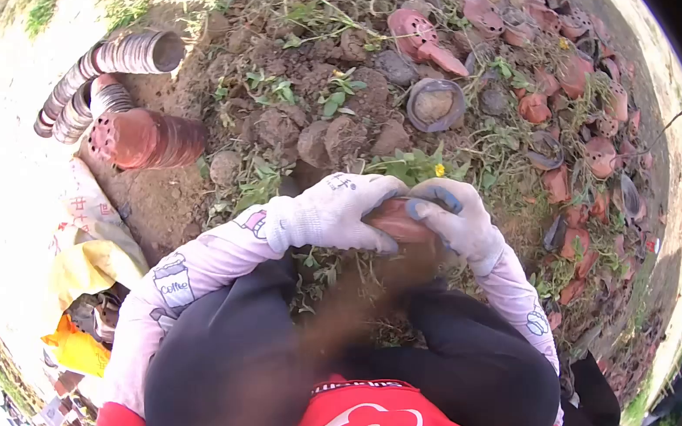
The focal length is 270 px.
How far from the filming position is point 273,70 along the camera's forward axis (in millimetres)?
379

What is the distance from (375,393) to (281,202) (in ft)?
0.67

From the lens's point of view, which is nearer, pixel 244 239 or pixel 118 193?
pixel 244 239

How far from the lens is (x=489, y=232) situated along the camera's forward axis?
0.27m

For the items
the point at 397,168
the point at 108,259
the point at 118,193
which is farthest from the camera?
the point at 118,193

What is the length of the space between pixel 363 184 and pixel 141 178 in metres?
0.55

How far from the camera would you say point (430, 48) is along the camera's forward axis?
39.5 centimetres

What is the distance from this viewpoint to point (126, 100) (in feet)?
1.36

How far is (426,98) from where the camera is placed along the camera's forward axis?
0.41 metres

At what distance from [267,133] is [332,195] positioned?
20.1 centimetres

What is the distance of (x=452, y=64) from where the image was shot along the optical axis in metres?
0.40

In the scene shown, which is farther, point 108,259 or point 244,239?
point 108,259

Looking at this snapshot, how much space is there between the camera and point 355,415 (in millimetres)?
163

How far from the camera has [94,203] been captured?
457mm

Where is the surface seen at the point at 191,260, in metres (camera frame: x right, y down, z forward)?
(-0.151, 0.046, 0.238)

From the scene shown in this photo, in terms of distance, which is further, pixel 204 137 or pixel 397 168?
pixel 204 137

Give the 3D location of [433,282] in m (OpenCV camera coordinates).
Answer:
(0.176, 0.125, 0.469)

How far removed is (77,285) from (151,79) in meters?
0.51

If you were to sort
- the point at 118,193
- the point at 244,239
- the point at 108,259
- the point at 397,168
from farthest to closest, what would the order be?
the point at 118,193 > the point at 108,259 > the point at 397,168 > the point at 244,239

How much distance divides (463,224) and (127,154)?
1.423 feet

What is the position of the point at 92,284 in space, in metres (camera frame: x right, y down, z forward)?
(-0.486, 0.126, 0.342)

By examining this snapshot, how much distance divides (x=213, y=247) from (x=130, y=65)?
1.637 feet

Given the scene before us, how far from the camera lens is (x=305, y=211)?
0.26m
